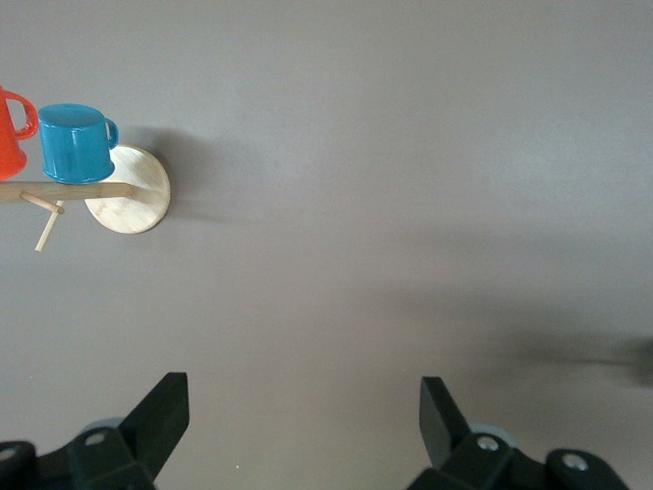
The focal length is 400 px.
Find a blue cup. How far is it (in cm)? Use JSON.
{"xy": [78, 142], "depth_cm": 42.7}
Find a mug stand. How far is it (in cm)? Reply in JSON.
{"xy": [130, 201], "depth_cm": 57.8}
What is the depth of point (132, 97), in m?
0.56
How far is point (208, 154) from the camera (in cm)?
57.4
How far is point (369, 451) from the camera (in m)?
0.64
